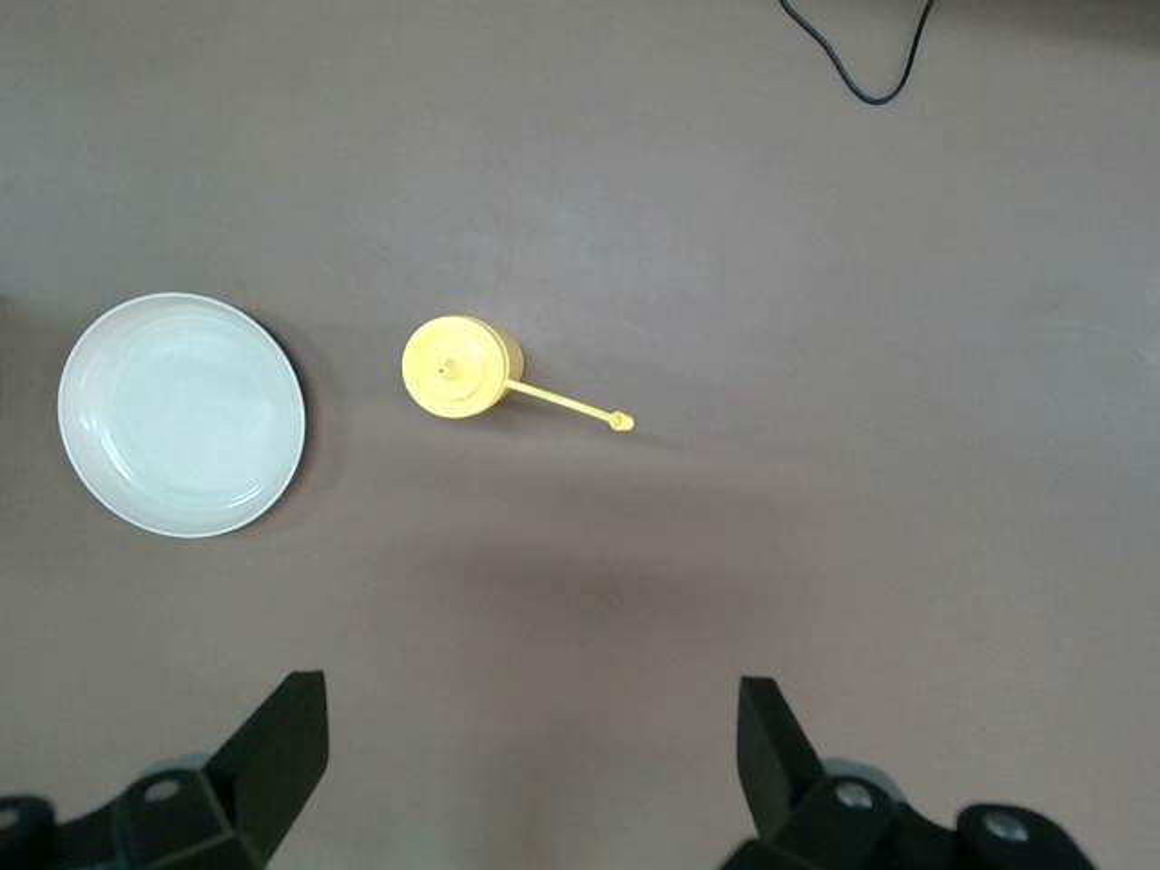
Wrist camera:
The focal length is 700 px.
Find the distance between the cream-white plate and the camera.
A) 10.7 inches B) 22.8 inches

B

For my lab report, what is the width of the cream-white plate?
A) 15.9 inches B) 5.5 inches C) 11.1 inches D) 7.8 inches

D

